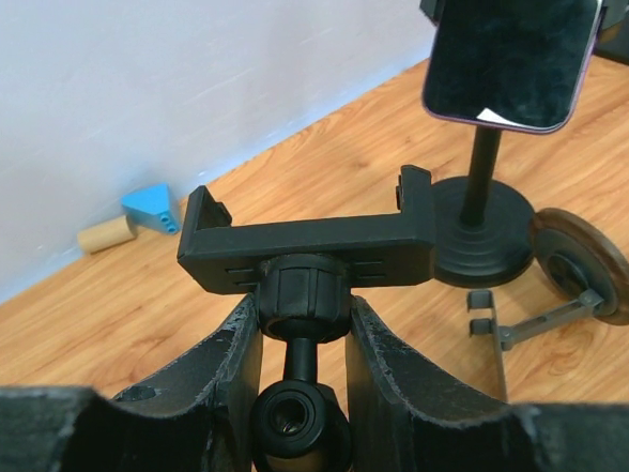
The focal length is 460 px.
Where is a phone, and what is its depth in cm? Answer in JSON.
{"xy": [515, 36], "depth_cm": 21.2}
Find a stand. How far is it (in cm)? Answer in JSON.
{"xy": [484, 252], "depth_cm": 37.0}
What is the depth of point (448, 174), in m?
0.445
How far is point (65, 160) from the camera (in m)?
0.403
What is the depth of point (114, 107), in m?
0.398
